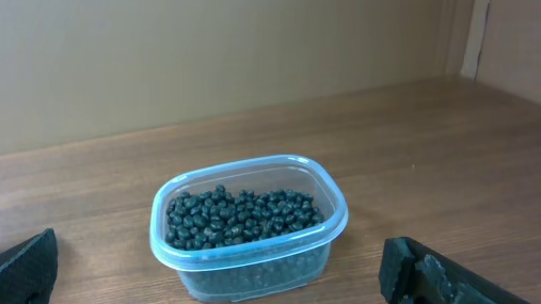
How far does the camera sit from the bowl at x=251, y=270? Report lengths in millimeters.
That's 260 millimeters.

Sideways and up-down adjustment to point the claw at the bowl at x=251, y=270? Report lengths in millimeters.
It needs 19 millimeters right and 136 millimeters down.

